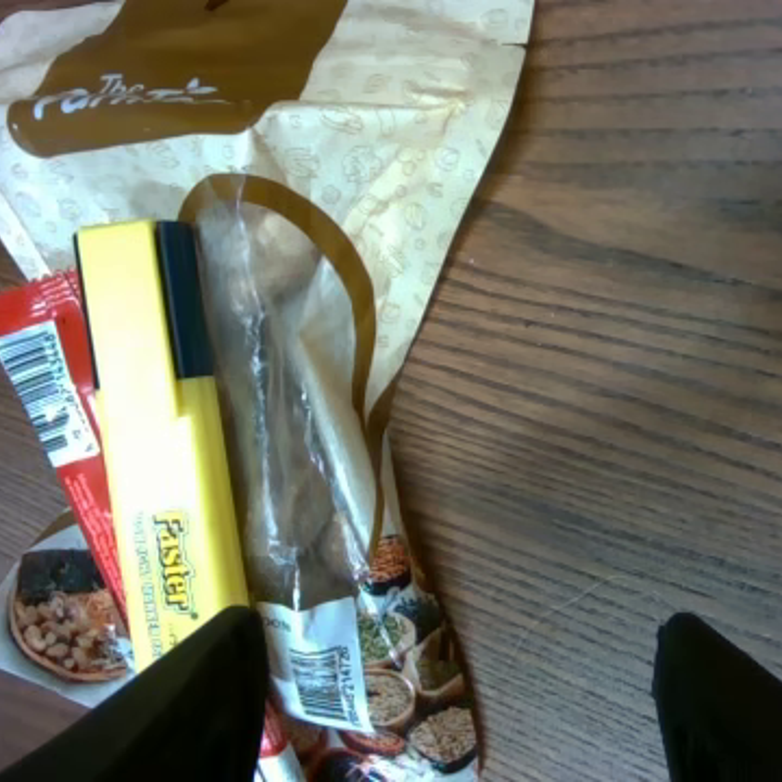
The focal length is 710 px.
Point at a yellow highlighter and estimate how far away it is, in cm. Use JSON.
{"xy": [137, 257], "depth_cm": 14.2}
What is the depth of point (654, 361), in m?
0.15
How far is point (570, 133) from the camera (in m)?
0.15
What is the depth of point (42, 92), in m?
0.16
